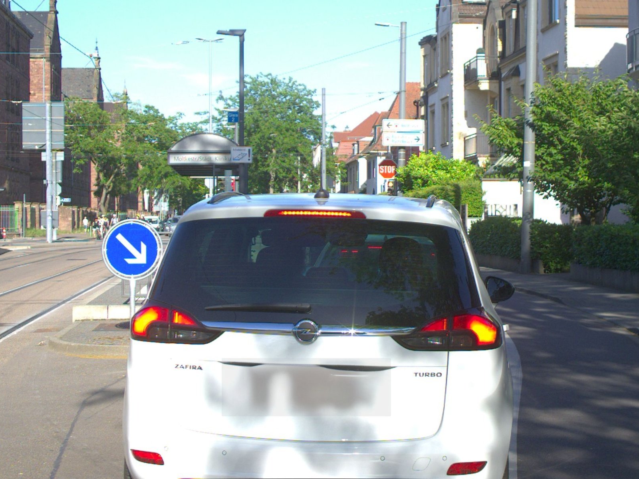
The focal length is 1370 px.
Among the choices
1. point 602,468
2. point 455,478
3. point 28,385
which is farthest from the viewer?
point 28,385

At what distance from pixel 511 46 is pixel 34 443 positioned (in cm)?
5659

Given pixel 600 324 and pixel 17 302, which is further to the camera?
pixel 17 302

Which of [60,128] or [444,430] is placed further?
[60,128]

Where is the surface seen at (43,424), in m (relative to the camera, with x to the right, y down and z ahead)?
(-2.02, 1.34, 10.01)

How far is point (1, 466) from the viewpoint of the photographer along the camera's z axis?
8.31 metres

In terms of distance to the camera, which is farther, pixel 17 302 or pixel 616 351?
pixel 17 302

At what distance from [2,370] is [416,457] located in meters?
8.41

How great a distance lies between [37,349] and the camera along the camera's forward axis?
15238 millimetres

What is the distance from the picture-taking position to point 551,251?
34.3m

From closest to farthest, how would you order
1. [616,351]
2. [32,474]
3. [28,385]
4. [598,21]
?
[32,474]
[28,385]
[616,351]
[598,21]

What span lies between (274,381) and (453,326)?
0.80 meters

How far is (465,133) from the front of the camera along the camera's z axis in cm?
6741

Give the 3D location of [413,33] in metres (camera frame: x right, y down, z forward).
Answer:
(4.10, -8.86, 59.35)

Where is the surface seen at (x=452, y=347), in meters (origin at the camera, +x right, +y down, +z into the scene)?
(0.58, 0.46, 5.95)

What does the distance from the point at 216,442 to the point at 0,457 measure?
3152mm

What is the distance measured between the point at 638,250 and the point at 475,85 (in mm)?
40741

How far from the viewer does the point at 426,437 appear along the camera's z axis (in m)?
5.80

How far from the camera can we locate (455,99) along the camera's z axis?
230ft

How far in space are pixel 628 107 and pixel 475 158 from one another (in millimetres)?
37823

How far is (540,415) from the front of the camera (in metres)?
11.0

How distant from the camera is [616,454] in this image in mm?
9399

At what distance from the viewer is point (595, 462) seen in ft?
29.3
